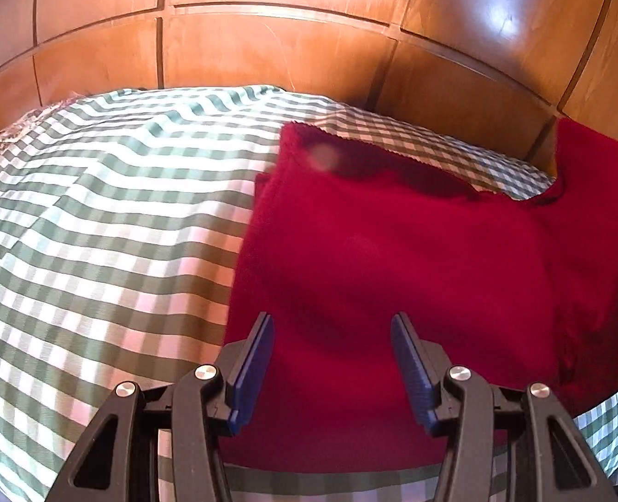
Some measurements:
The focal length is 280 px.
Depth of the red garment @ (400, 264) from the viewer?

6.6 inches.

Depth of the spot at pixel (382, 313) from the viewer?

5.9 inches.

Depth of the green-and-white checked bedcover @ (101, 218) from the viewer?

8.0 inches.

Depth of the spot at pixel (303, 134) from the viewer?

9.3 inches.

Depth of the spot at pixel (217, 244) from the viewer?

7.9 inches.

